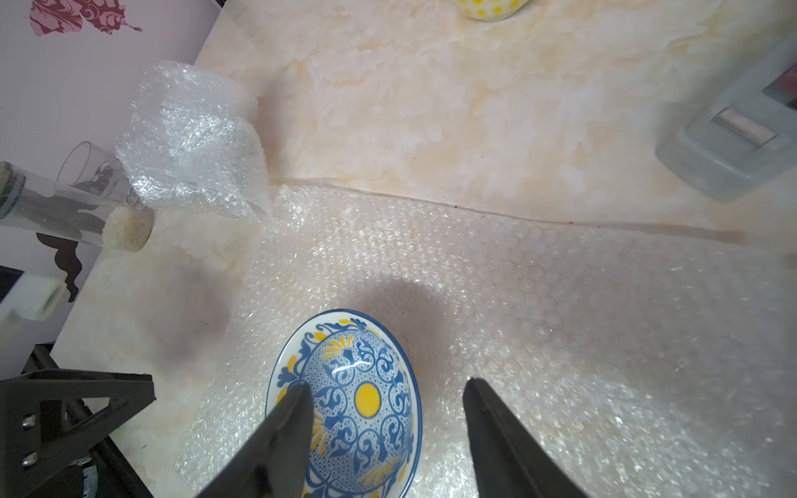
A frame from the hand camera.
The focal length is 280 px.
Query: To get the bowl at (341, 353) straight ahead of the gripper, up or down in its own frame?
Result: down
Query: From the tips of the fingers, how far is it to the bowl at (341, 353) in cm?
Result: 14.2 cm
